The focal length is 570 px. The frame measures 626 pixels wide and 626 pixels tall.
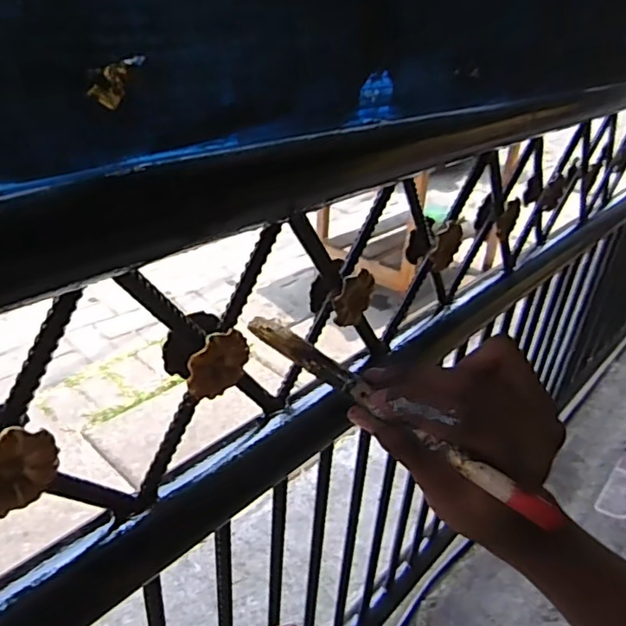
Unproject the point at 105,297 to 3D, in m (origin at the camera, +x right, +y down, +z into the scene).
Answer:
(-0.740, -0.053, 1.998)

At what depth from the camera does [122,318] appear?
188.9 centimetres

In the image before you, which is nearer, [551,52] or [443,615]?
[551,52]

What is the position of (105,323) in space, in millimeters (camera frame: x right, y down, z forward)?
(-694, 39, 1866)

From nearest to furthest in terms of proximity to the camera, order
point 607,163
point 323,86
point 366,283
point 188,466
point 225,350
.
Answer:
1. point 323,86
2. point 225,350
3. point 188,466
4. point 366,283
5. point 607,163

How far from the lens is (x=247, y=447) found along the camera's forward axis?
1.198ft

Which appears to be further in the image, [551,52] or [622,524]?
[622,524]

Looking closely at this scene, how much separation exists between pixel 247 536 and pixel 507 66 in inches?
39.88

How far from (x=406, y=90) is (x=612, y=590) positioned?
1.036 feet

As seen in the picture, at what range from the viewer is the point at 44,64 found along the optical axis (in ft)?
0.56

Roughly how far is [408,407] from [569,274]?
1497 millimetres

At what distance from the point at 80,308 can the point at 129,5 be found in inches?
76.05

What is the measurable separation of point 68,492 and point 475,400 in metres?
0.20

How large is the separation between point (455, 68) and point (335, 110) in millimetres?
106

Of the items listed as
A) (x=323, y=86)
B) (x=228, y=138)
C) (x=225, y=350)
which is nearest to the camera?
(x=228, y=138)

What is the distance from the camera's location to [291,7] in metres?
0.24

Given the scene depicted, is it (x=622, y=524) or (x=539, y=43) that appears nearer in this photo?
(x=539, y=43)

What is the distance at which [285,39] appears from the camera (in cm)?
24.2

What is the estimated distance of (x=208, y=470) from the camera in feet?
1.13

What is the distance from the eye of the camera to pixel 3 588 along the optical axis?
0.863ft

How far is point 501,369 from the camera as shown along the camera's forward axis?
28.6 centimetres

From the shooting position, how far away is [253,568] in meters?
1.07

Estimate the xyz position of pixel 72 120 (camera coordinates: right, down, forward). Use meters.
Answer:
(-0.077, -0.061, 0.184)
